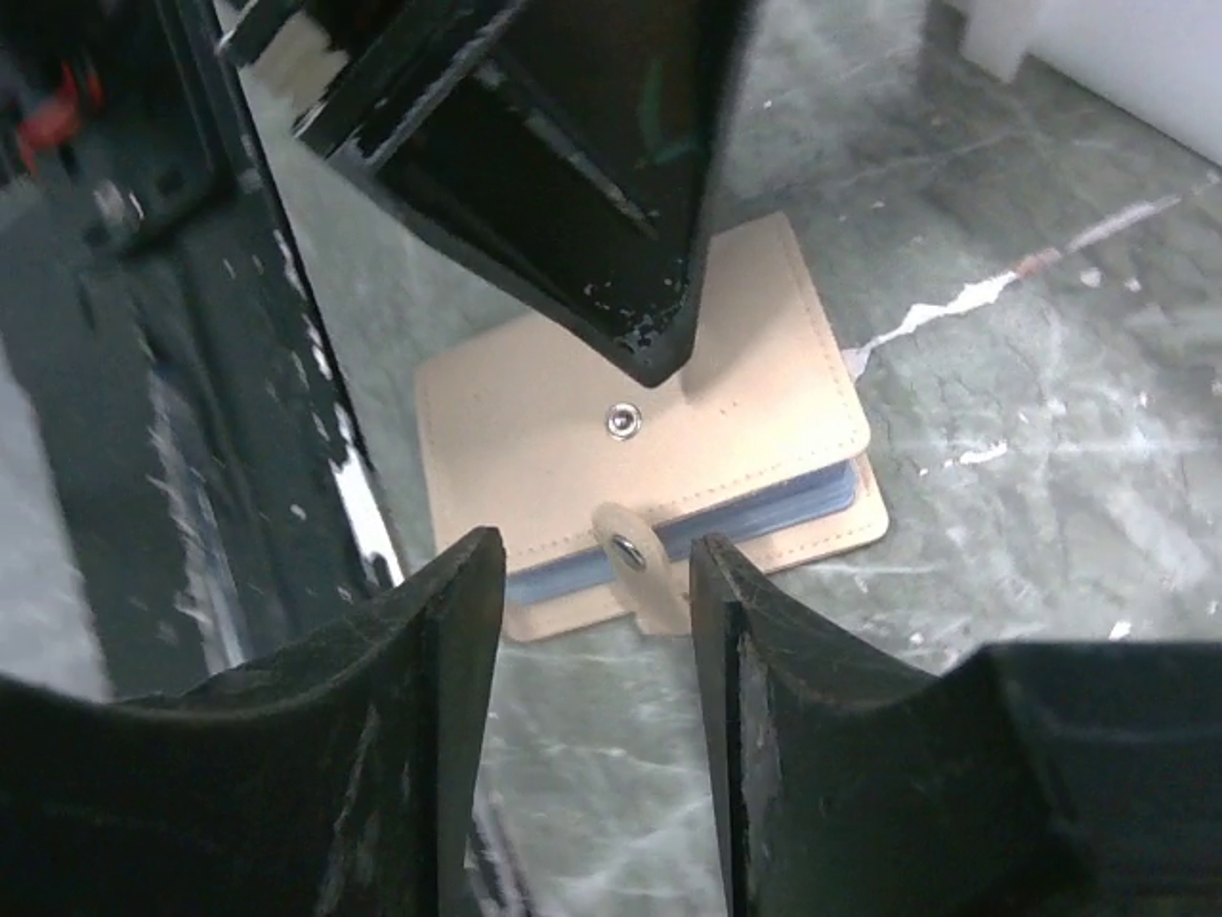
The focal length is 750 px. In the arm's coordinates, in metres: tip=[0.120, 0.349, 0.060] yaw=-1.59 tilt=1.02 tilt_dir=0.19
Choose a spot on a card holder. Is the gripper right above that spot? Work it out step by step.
Card holder: at (745, 447)
Spot straight below the gripper: (630, 537)
Gap right in the picture: about 0.024 m
Gap up in the picture: about 0.020 m
Picture right, in the arm's axes = (cos(yaw), sin(yaw)) = (cos(-1.59), sin(-1.59)) = (-0.019, -1.000)
Picture up, in the arm's axes = (-sin(yaw), cos(yaw)) = (1.000, -0.019)
Move = gap right * picture right + gap up * picture up = 0.024 * (-0.019, -1.000) + 0.020 * (1.000, -0.019) = (0.020, -0.024) m
Goal = tip + move = (0.120, 0.349) + (0.020, -0.024) = (0.140, 0.325) m
Length of the move = sqrt(0.020^2 + (-0.024)^2) = 0.031 m
Lined up (within 0.02 m)? 0.031 >= 0.02, so no
